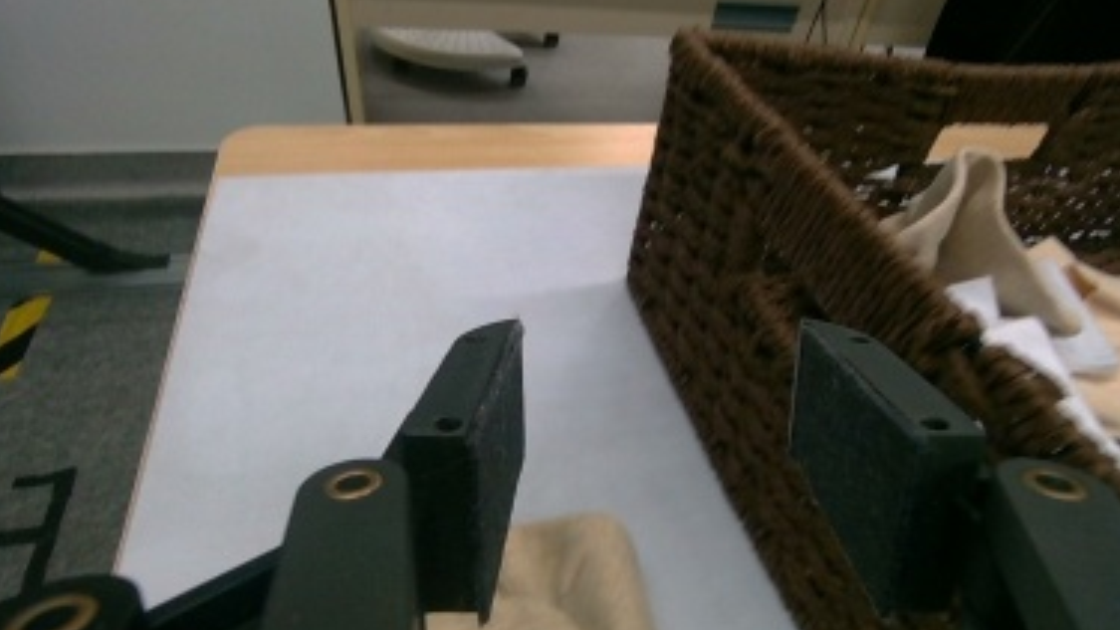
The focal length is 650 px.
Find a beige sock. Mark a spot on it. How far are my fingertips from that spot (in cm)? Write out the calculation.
Where the fingertips would meet: pixel (647, 377), depth ≈ 11.4 cm
Beige sock: pixel (954, 231), depth ≈ 30.6 cm
Ahead = object depth - fingertip depth = 30.6 - 11.4 = 19.2 cm
Right of the fingertips ≈ 16.2 cm
Down from the fingertips ≈ -5.7 cm
Total distance = √(ahead² + right² + down²) = √(19.2² + 16.2² + (-5.7)²) = 25.8 cm
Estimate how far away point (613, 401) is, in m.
0.28
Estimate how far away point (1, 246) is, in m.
1.19
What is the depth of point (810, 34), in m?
1.55
